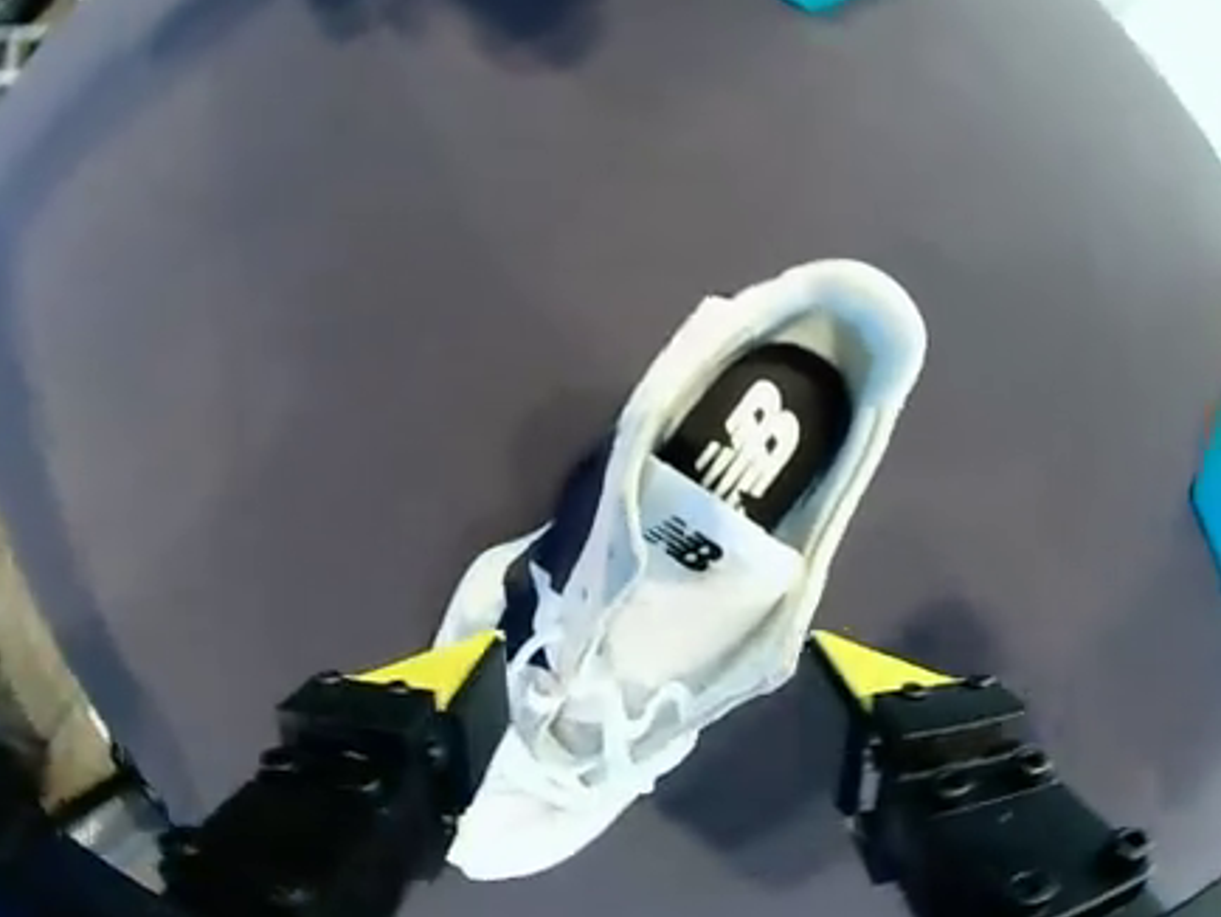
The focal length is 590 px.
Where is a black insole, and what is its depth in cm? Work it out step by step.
Location: (766, 431)
Opposite edges: (713, 385), (823, 473)
Span in the image = sqrt((823 - 713)**2 + (473 - 385)**2) = 141 px
True span ~ 4.5 cm
Depth = focal length * true span / span in the image = 590 * 4.5 / 141 = 18.8 cm
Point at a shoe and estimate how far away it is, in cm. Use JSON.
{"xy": [654, 608], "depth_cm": 16.6}
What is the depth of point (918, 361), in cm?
15.5
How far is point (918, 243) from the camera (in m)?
0.28
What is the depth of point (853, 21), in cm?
29.2
